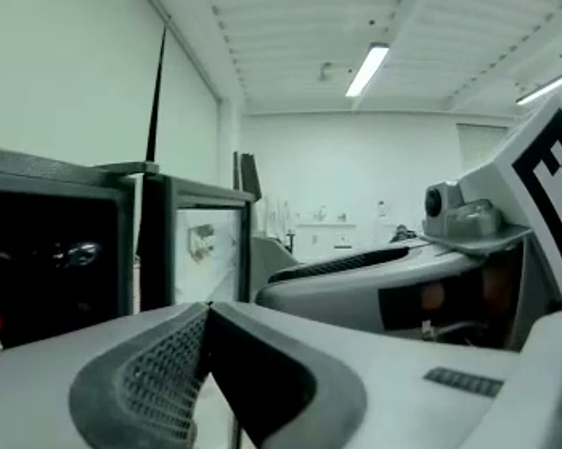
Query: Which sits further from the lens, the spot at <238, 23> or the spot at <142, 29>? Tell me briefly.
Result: Farther: the spot at <238, 23>
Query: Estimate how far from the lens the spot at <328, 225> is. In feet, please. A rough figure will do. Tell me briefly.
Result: 14 ft.
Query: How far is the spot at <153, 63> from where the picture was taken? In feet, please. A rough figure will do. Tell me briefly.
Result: 5 ft.
